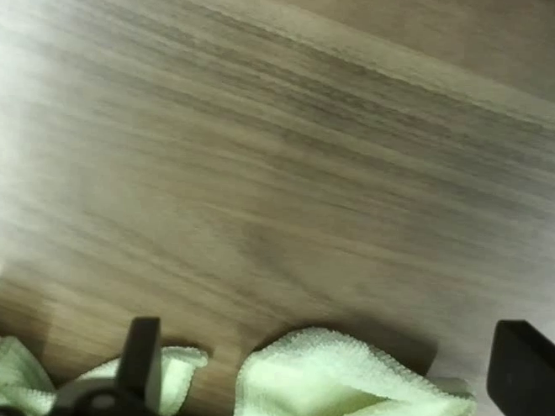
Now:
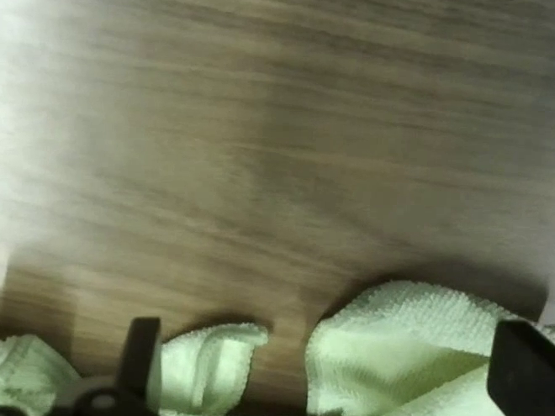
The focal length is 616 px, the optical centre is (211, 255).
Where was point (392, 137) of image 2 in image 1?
[324, 213]
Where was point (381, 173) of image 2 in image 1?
[313, 240]
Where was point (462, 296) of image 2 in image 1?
[364, 346]
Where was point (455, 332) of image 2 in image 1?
[355, 374]
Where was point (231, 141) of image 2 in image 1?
[196, 200]
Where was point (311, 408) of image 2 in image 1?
out of view
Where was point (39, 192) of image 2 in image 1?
[35, 220]
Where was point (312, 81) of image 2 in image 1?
[265, 162]
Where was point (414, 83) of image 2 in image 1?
[345, 174]
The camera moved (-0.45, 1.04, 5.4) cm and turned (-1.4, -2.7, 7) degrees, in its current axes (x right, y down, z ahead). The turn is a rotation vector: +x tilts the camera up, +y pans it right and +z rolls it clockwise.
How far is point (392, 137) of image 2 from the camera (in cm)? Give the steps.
Same point in image 1: (324, 213)
Lens distortion: small
Without the rotation = (324, 213) rotated by (1.4, 2.7, -7) degrees = (348, 182)
Parallax in y = 182 - 137 = 45 px
Pixels from centre = 182 - 255 = -73 px
Depth = (focal length · move down - pixels from centre · move ahead) / parallax = (616 · 1.04 - (-73) · 5.4) / 45 = (640.64 - (-394.2)) / 45 = 1034.84 / 45 = 23.0 cm
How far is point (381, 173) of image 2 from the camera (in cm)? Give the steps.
Same point in image 1: (313, 240)
Lens distortion: small
Without the rotation = (313, 240) rotated by (1.4, 2.7, -7) degrees = (340, 211)
Parallax in x = 340 - 381 = -41 px
Pixels from centre = 340 - 211 = 129 px
Depth = (focal length · move right - pixels from centre · move ahead) / parallax = (616 · (-0.45) - 129 · 5.4) / (-41) = (-277.2 - 696.6) / (-41) = -973.8 / (-41) = 23.8 cm
